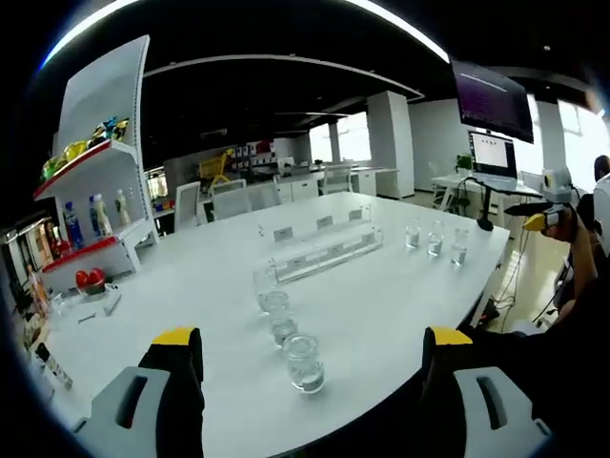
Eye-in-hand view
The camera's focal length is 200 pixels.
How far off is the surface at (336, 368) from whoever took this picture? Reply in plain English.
The image puts the surface at (336, 368) at a depth of 0.240 m.

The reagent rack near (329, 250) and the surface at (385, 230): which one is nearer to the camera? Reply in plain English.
Of the two, the reagent rack near (329, 250) and the surface at (385, 230), the one nearest the camera is the reagent rack near (329, 250).

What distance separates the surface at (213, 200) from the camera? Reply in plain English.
The distance between the lens and the surface at (213, 200) is 1.177 m.

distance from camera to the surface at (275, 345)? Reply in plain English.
The z-distance from the camera to the surface at (275, 345) is 0.292 m.

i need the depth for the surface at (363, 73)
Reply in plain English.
Along the camera's viewing axis, the surface at (363, 73) is 2.750 m out.

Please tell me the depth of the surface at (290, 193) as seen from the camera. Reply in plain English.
The camera depth at the surface at (290, 193) is 2.706 m.

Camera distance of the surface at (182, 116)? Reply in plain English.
The z-distance from the camera to the surface at (182, 116) is 3.359 m.

